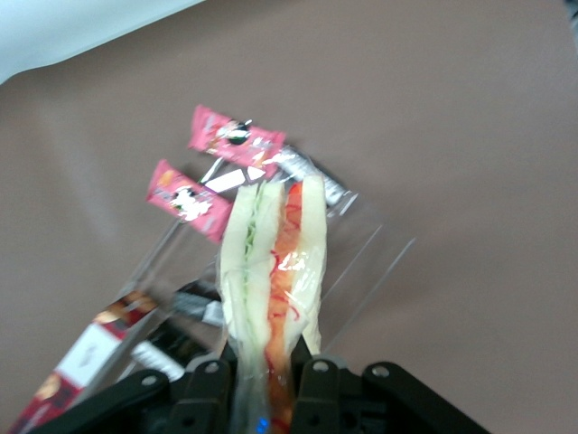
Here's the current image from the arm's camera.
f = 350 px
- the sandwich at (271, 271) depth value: 15 cm
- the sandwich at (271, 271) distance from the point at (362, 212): 36 cm
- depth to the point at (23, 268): 52 cm
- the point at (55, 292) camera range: 52 cm
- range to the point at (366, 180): 49 cm
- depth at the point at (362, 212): 49 cm
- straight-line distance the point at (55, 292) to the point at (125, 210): 17 cm
